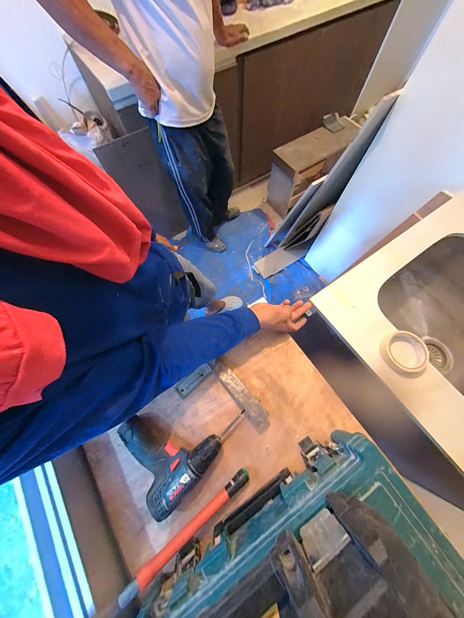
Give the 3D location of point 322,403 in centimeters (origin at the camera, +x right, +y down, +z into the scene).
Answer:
(20.6, 21.6, 46.5)

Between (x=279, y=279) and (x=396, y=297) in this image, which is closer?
(x=396, y=297)

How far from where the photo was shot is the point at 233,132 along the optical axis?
4.345 feet

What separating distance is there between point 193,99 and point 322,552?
1.217 meters

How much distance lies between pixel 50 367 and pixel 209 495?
0.420m

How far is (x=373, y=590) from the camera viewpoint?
7.92 inches

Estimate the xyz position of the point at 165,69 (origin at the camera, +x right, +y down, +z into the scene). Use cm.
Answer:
(-22.2, -80.6, 68.2)

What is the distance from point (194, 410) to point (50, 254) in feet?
1.324

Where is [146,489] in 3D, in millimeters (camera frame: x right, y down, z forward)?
(-175, 368, 414)

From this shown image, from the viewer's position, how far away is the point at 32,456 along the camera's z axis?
214 millimetres

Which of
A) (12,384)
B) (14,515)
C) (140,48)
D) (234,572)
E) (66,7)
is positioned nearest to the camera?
(12,384)

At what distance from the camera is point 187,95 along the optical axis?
73.6 cm

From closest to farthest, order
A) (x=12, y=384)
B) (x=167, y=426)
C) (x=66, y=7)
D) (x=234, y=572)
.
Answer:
(x=12, y=384) → (x=234, y=572) → (x=167, y=426) → (x=66, y=7)

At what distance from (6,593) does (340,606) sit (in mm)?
1869

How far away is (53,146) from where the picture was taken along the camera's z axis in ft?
0.615

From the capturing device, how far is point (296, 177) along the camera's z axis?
4.584 feet

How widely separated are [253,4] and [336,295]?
5.487 feet

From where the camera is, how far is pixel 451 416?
1.460 ft

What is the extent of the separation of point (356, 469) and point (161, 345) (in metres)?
0.386

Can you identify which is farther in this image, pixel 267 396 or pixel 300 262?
pixel 300 262

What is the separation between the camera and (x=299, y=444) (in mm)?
435

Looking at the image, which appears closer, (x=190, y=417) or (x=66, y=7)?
(x=190, y=417)

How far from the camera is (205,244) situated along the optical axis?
157.4cm
